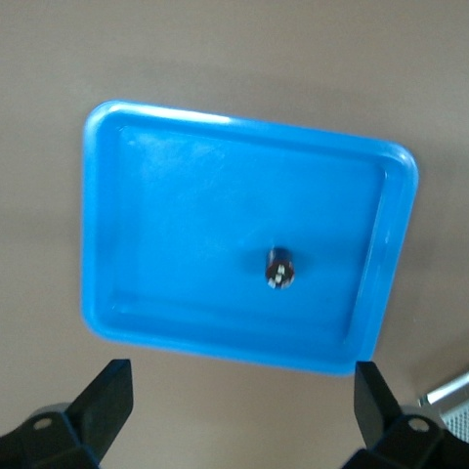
**Question:** how far away is the blue tray located at (x=147, y=195) from the camera in this shot
[A] 40.8 cm [B] 28.5 cm [C] 19.9 cm
**Answer:** [A] 40.8 cm

**Question:** Looking at the blue tray located at (x=147, y=195), how wide is it?
[A] 15.2 cm [B] 33.2 cm
**Answer:** [B] 33.2 cm

